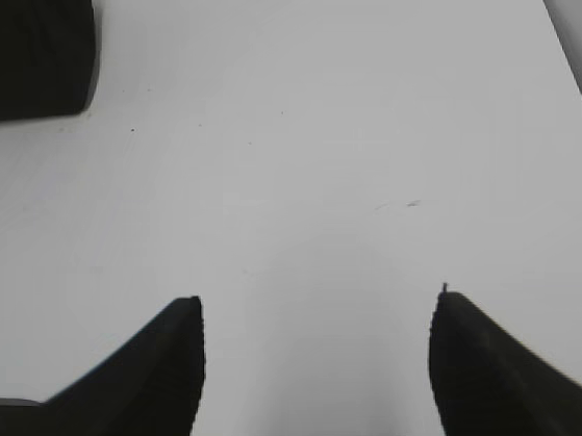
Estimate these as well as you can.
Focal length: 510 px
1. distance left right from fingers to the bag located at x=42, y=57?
Left by 195 millimeters
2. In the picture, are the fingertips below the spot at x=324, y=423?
No
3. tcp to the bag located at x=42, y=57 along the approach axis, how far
297 millimeters
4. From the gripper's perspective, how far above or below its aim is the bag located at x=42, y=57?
Up by 33 millimeters
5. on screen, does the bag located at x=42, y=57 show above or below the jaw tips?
Above
